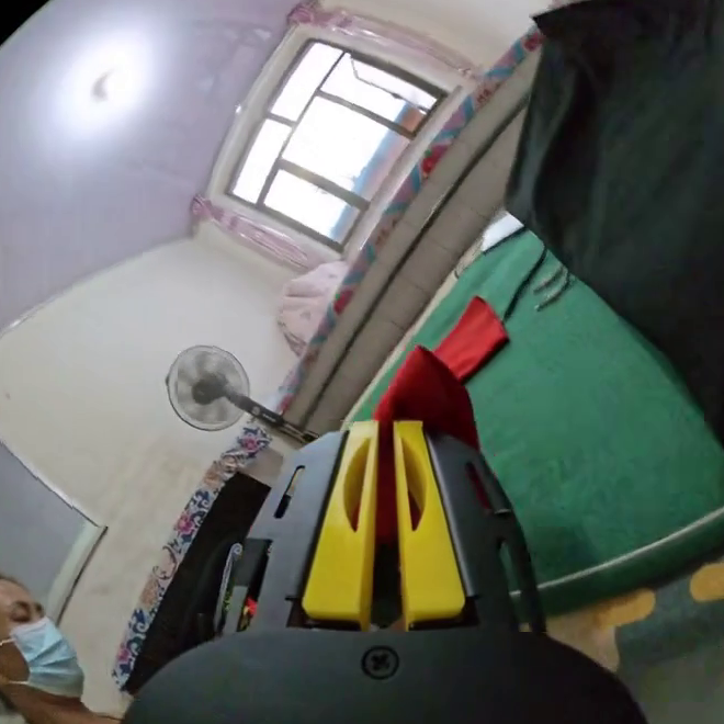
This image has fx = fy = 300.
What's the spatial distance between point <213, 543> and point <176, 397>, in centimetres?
90.7 centimetres.

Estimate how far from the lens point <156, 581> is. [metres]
1.167 metres.

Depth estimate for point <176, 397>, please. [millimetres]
1717 millimetres.

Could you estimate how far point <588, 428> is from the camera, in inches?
8.4 inches.

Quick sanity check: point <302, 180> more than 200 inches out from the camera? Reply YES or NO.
NO.

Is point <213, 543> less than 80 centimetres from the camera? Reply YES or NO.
NO.

